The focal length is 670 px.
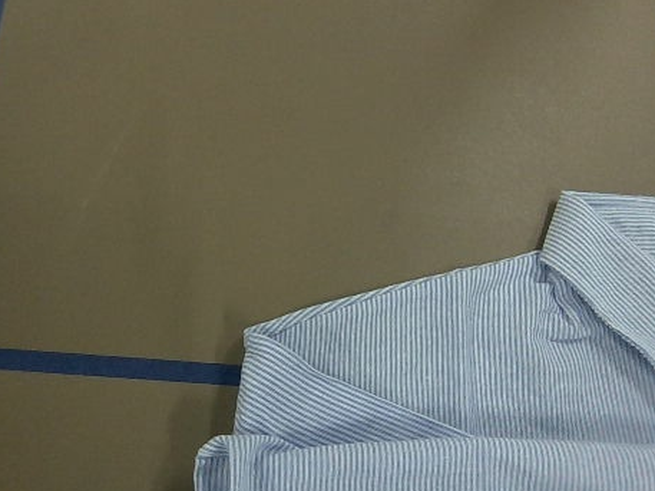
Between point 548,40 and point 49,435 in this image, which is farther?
point 548,40

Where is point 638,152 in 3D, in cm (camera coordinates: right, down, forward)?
(17.0, -5.1, 37.8)

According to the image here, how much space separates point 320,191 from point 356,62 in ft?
0.260

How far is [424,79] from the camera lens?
371mm

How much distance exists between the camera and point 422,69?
37.3 centimetres

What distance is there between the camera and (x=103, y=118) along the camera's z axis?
0.338 meters

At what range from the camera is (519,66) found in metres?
0.382

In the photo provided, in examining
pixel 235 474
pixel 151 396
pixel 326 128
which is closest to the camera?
pixel 235 474

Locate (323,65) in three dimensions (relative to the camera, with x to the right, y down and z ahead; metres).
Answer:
(-0.003, -0.098, 0.365)

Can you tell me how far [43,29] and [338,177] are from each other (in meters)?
0.176

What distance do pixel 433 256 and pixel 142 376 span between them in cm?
15.5

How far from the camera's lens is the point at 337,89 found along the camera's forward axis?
1.186 ft

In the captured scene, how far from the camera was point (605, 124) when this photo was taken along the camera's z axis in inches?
14.97

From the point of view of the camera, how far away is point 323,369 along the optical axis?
1.042 feet

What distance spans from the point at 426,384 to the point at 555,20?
0.225 metres

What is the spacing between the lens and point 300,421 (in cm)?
29.8

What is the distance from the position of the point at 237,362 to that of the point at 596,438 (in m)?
0.176

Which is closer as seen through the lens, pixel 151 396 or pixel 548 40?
pixel 151 396

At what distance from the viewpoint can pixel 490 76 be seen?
378 millimetres

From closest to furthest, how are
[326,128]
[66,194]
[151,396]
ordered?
1. [151,396]
2. [66,194]
3. [326,128]

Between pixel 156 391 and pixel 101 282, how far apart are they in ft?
0.194

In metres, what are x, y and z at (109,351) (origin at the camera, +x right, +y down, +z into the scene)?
(-0.102, 0.049, 0.306)

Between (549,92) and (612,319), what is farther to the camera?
(549,92)
